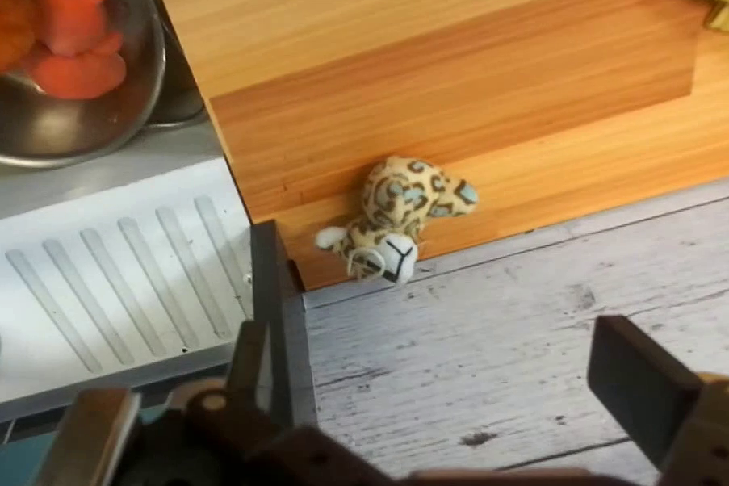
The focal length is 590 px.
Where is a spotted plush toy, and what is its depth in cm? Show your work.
Pixel: (412, 193)
Endpoints: (347, 271), (441, 169)
Size in pixels = √((441 - 347)² + (271 - 169)²) = 139 px
Real size ≈ 5.9 cm
Distance = focal length · real size / size in pixels = 590 · 5.9 / 139 = 25.0 cm
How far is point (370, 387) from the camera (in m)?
0.237
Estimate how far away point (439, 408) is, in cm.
22.1
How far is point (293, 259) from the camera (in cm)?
28.3
